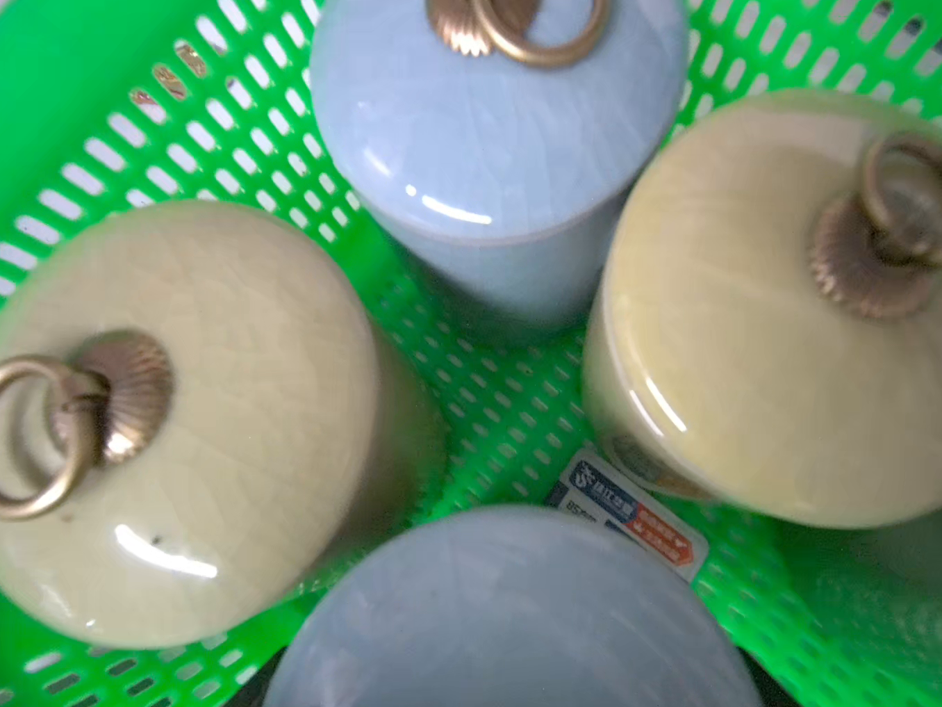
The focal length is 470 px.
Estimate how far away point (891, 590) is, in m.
0.108
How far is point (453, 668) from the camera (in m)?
0.067
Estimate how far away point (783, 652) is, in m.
0.157
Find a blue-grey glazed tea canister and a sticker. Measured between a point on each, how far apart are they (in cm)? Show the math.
Blue-grey glazed tea canister: pixel (488, 153), depth ≈ 9.0 cm
Sticker: pixel (595, 495), depth ≈ 16.7 cm
Gap in the image plane ≈ 8.4 cm
Depth gap = 16.7 - 9.0 = 7.7 cm
Straight-line distance = √(gap in the image plane² + depth gap²) = √(8.4² + 7.7²) = 11.4 cm
